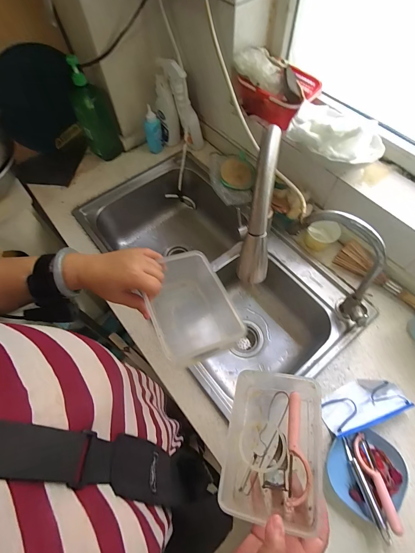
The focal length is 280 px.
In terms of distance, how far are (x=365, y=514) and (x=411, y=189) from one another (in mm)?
673

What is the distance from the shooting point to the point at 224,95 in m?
0.88

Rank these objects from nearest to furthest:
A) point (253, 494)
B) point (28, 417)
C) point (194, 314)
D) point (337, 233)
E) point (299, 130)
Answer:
point (28, 417) → point (253, 494) → point (299, 130) → point (337, 233) → point (194, 314)

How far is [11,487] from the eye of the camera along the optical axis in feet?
0.68

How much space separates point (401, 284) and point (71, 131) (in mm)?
1133

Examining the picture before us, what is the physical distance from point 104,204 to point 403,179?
824 mm

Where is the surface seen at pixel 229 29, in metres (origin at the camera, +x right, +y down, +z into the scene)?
(0.054, -0.595, 0.669)

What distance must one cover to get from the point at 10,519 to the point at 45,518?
0.03m

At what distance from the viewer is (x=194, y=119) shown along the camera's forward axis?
0.91m

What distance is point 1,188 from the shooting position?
2.504ft

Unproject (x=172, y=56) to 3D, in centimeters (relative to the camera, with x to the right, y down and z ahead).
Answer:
(-9.6, -59.9, 75.8)

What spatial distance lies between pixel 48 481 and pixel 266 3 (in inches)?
39.45

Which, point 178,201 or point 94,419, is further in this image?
point 178,201

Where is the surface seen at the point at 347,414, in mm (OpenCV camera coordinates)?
(283, 279, 562)

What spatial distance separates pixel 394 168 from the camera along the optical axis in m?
0.68

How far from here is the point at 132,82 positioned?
819 mm

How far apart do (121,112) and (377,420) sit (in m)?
1.08

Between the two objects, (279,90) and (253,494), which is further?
(279,90)

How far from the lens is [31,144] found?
0.99m

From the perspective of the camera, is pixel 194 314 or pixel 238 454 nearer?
pixel 238 454

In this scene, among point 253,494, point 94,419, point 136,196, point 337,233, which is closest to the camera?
point 94,419

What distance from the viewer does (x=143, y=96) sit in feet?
2.83

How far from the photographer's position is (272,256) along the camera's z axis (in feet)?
2.48
